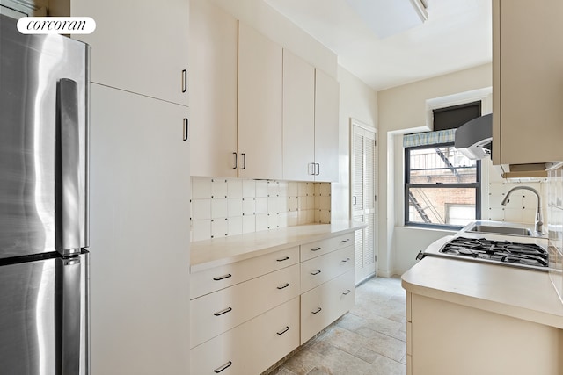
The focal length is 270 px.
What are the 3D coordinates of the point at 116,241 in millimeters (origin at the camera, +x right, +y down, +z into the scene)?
(-676, 223, 1108)

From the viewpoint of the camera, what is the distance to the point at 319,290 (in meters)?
2.25

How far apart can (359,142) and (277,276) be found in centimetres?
232

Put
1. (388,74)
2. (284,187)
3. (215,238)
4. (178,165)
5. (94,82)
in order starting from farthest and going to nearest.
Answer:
(388,74) → (284,187) → (215,238) → (178,165) → (94,82)

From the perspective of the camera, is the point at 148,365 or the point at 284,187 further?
the point at 284,187

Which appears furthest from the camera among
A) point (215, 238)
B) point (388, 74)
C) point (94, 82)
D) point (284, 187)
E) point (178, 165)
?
point (388, 74)

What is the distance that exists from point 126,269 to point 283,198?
1.75 m

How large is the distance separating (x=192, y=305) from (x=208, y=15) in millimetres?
1685

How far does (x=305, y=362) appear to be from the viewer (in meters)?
2.02

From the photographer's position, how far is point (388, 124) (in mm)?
3887

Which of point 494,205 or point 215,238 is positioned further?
point 494,205

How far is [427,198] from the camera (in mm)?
3889

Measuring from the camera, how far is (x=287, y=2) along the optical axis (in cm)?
217

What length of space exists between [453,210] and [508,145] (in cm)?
321

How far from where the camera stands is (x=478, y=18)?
231cm

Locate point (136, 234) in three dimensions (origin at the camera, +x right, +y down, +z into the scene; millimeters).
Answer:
(-627, 202, 1172)

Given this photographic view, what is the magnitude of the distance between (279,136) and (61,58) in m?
1.51

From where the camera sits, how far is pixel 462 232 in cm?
240

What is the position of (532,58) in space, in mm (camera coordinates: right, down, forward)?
(821, -423, 884)

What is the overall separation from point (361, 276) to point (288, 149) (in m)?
2.21

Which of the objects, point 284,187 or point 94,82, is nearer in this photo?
point 94,82

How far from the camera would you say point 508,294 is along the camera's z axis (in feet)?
3.37

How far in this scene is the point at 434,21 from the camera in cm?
236
